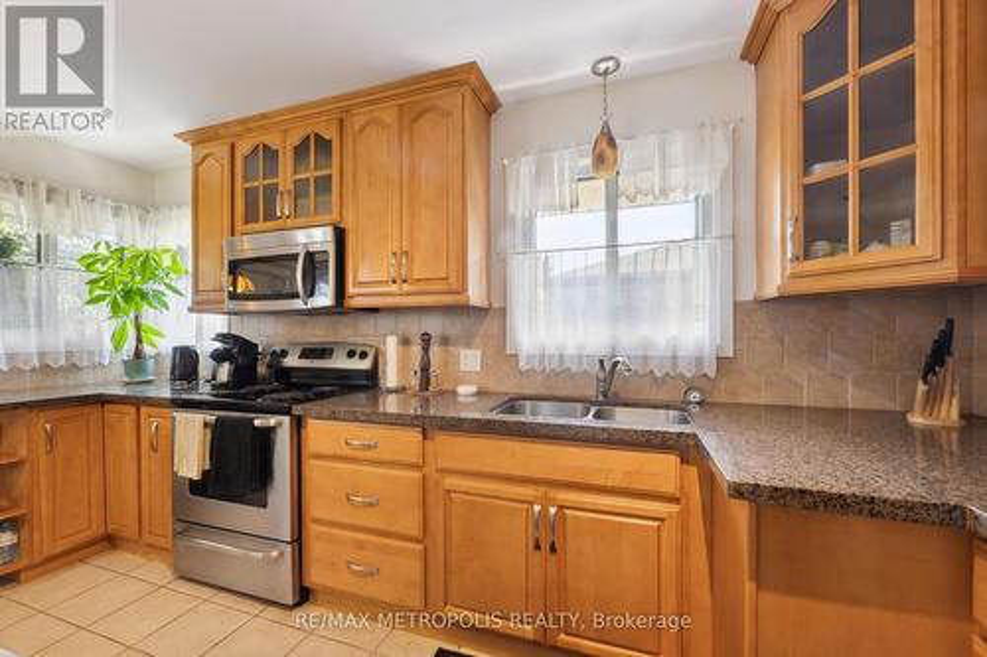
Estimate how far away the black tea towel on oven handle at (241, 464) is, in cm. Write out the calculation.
Edges: (241, 417), (241, 502)
Real size ≈ 36.4 cm
Apparent size = 502 - 417 = 85 px
Focal length ≈ 430 px
Distance from the camera = focal length · real size / apparent size = 430 · 36.4 / 85 = 184.1 cm
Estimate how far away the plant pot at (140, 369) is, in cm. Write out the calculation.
Edges: (123, 369), (154, 369)
Real size ≈ 19.2 cm
Apparent size = 154 - 123 = 31 px
Distance from the camera = focal length · real size / apparent size = 430 · 19.2 / 31 = 266.3 cm
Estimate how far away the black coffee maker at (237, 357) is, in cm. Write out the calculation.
Edges: (234, 333), (234, 389)
Real size ≈ 29.8 cm
Apparent size = 389 - 333 = 56 px
Distance from the camera = focal length · real size / apparent size = 430 · 29.8 / 56 = 228.8 cm
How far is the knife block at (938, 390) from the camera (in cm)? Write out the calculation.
Edges: (949, 357), (949, 427)
Real size ≈ 22.8 cm
Apparent size = 427 - 357 = 70 px
Distance from the camera = focal length · real size / apparent size = 430 · 22.8 / 70 = 140.1 cm
